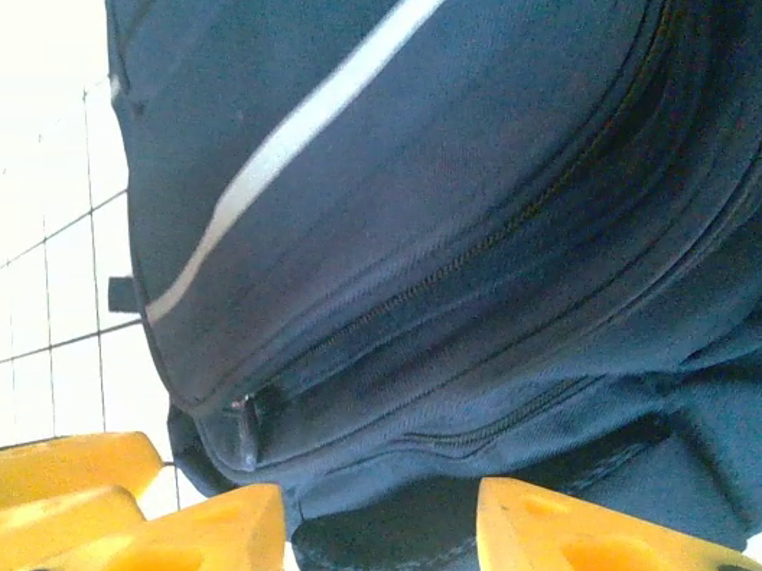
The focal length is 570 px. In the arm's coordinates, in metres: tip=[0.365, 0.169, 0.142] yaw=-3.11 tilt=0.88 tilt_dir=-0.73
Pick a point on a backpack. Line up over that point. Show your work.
Backpack: pixel (435, 107)
Going straight down, the gripper lands at: (580, 445)
Gap right in the image ≈ -0.009 m
Gap up in the image ≈ 0.082 m
Image right, in the arm's axes = (cos(yaw), sin(yaw)) = (cos(-3.11), sin(-3.11)) = (-1.000, -0.032)
Image up, in the arm's axes = (-sin(yaw), cos(yaw)) = (0.032, -1.000)
Move = gap right * image right + gap up * image up = -0.009 * (-1.000, -0.032) + 0.082 * (0.032, -1.000) = (0.012, -0.082) m
New position = tip + move = (0.365, 0.169) + (0.012, -0.082) = (0.377, 0.087) m
Length of the move = sqrt(0.012^2 + (-0.082)^2) = 0.083 m
Lined up before the move (within 0.02 m)? 0.083 >= 0.02, so no
